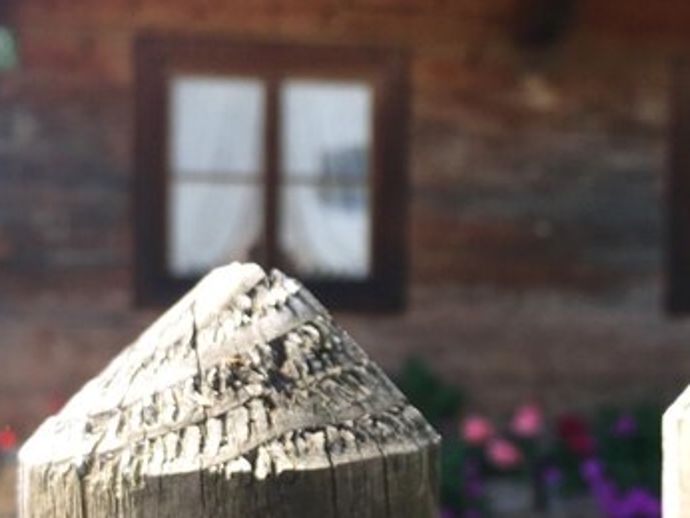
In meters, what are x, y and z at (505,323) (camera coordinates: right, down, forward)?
(0.89, 0.36, 5.97)

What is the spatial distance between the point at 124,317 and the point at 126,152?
34.4 inches

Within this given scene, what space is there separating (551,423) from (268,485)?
5.28 m

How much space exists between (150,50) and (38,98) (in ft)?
2.05

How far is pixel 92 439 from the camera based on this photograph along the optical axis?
858mm

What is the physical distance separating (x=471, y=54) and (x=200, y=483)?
537cm

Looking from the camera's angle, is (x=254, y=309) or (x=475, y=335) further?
(x=475, y=335)

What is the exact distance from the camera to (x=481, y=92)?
597cm

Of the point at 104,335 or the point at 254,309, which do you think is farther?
the point at 104,335

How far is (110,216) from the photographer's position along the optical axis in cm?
583

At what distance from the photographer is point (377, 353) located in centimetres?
592

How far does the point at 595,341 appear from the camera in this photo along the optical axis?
6010mm

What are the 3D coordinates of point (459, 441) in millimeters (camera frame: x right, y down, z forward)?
(600, 956, 5616)

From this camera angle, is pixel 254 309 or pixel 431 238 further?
pixel 431 238

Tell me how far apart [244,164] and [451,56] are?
4.20 ft

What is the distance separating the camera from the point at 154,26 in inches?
230

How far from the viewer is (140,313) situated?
230 inches

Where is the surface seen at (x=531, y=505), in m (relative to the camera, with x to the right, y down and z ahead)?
(0.94, 1.25, 5.38)

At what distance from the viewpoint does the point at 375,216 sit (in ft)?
19.6

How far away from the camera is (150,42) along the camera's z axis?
5863 millimetres

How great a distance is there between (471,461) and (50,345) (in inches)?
89.4
